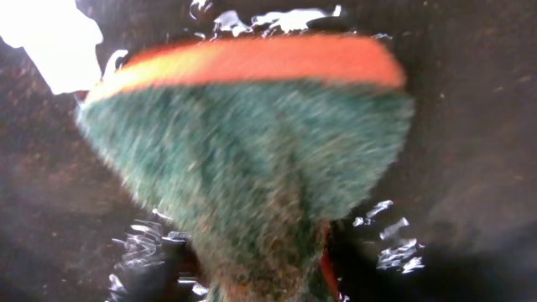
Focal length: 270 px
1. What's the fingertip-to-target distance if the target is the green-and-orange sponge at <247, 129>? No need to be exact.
That's about 5 cm.
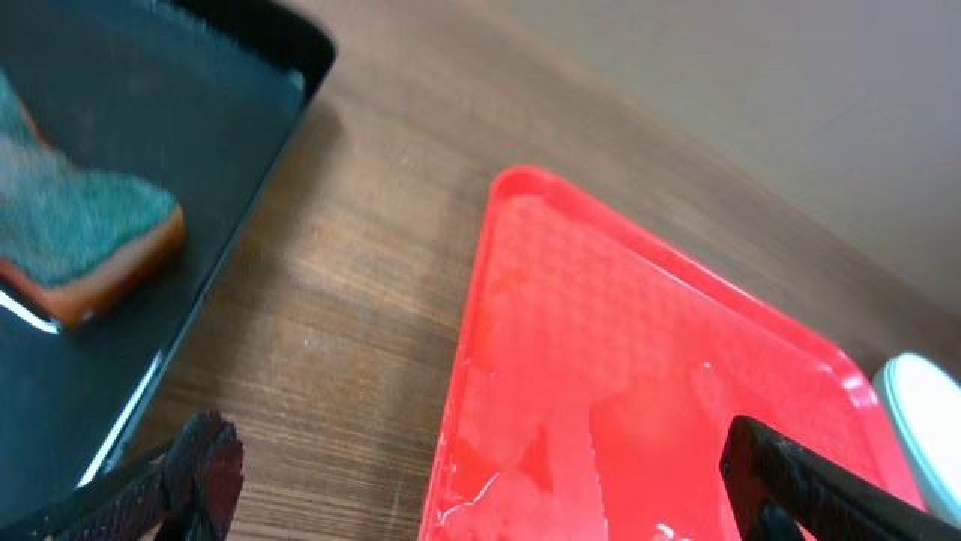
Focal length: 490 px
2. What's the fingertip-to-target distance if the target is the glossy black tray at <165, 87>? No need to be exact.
That's about 24 cm.
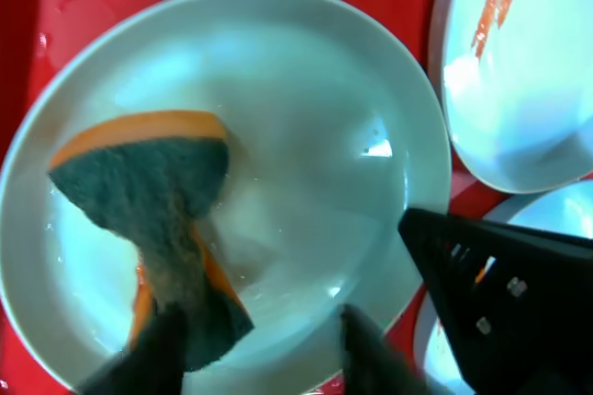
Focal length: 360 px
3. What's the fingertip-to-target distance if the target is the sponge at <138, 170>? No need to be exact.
That's about 6 cm.
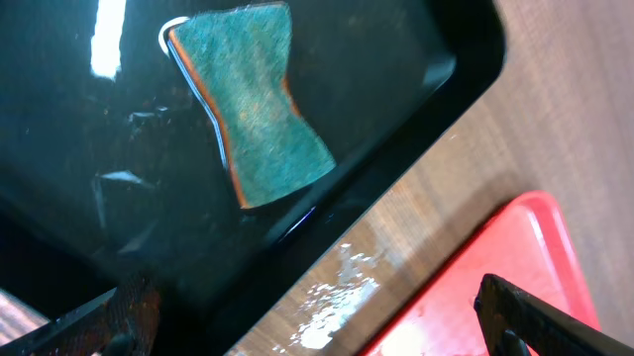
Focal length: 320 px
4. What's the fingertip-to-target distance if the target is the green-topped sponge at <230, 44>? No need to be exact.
That's about 11 cm.
